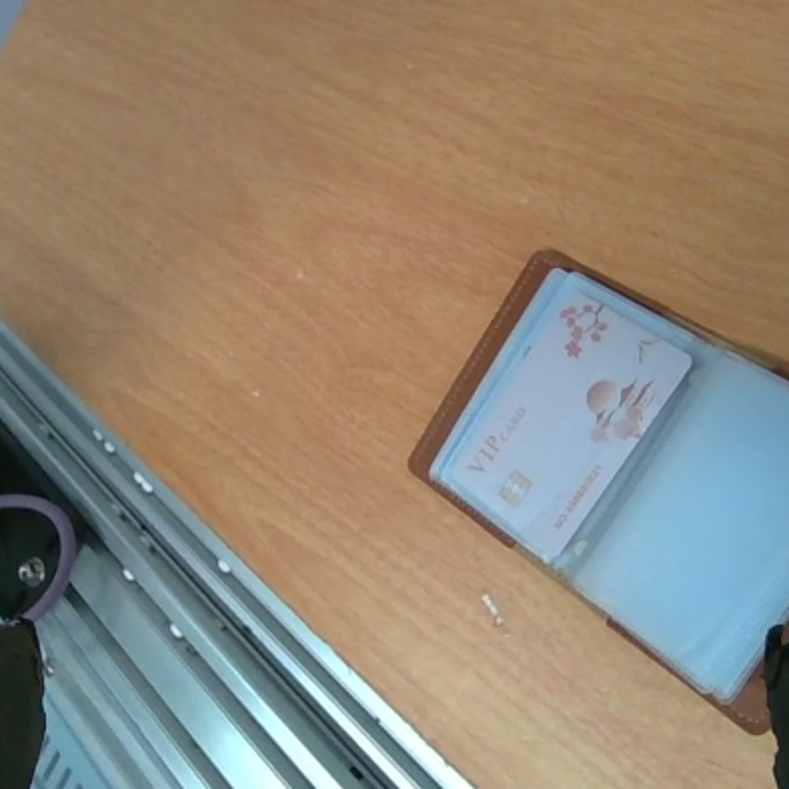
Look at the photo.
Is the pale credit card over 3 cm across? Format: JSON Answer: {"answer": true}
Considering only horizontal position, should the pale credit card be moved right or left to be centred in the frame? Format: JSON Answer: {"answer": "left"}
